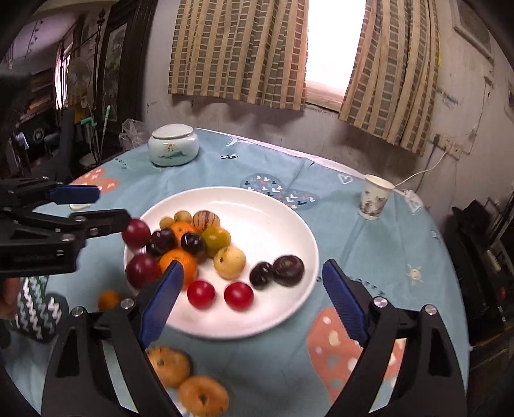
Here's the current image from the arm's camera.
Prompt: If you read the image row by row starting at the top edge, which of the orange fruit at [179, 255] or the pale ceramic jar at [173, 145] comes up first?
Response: the pale ceramic jar

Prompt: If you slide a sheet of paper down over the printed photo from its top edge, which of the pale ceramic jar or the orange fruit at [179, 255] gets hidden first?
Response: the pale ceramic jar

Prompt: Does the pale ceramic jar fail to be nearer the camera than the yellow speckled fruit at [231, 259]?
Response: yes

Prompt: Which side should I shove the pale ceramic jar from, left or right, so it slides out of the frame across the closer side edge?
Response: right

